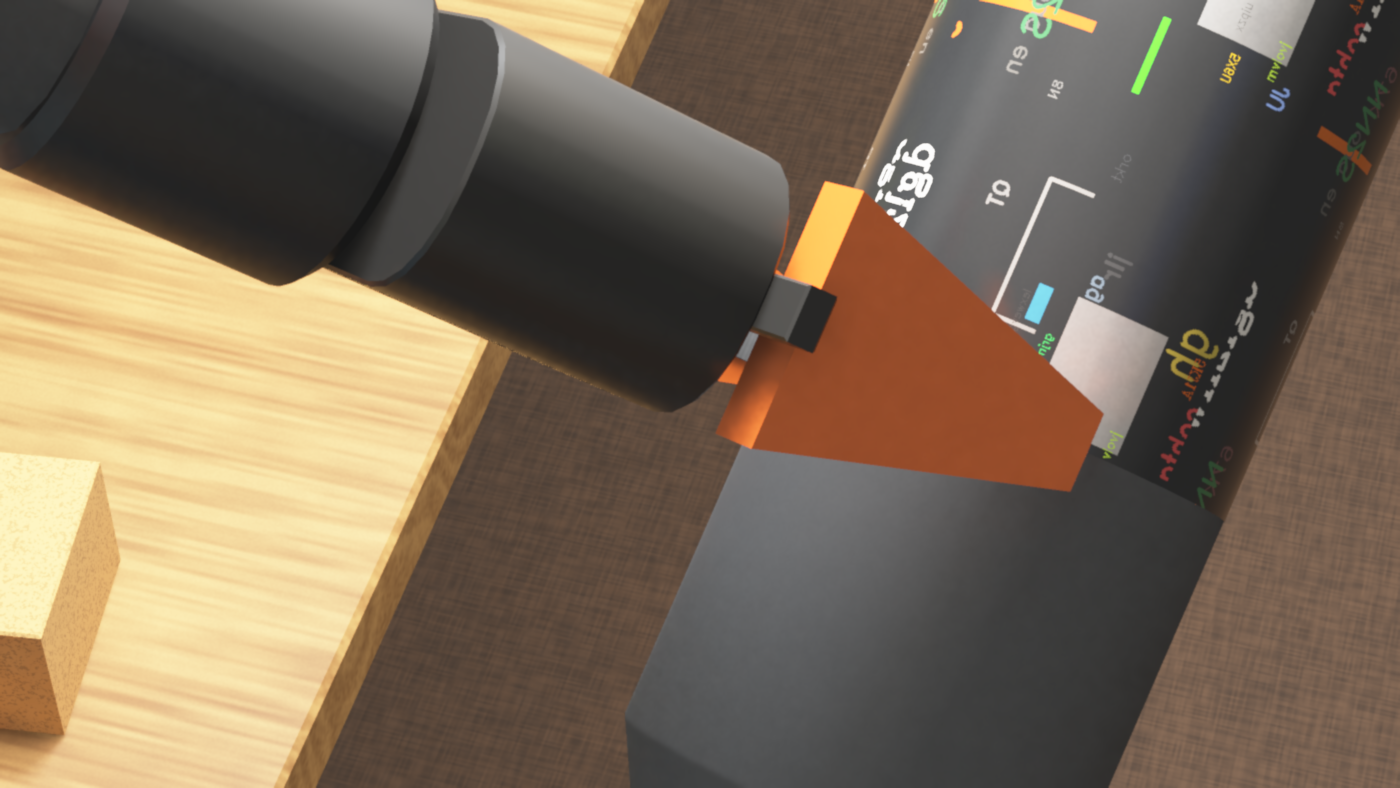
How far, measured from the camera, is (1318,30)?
1.911 ft

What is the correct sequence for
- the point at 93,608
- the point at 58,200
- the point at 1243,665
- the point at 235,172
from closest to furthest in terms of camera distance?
the point at 235,172
the point at 93,608
the point at 58,200
the point at 1243,665

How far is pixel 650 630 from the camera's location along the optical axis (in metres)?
1.940

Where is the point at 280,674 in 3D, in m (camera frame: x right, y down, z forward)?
(-0.117, 0.078, 0.927)

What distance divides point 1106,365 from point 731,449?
1.458 m

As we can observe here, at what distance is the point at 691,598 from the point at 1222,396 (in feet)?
0.337

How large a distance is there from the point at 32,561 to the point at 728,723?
14.30 inches

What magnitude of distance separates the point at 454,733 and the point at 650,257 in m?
1.390

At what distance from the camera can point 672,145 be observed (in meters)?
0.529

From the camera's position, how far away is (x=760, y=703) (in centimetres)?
58.3

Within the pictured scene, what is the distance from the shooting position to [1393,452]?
203.0 cm

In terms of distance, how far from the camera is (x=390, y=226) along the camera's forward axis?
0.527m

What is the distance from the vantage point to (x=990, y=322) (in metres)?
0.552

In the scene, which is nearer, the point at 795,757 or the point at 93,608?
the point at 795,757

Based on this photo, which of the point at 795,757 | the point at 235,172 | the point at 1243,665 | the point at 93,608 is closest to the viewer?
the point at 235,172

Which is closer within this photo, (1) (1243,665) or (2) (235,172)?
(2) (235,172)

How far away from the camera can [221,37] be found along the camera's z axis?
20.28 inches

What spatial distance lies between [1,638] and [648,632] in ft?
3.513

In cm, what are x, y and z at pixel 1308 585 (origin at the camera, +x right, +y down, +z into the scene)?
(36.0, 11.3, 196.1)

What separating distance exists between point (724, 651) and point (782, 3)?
174.9cm

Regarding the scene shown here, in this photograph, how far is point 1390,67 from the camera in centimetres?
59.6

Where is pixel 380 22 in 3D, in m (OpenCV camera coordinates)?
(-0.051, -0.059, 0.530)
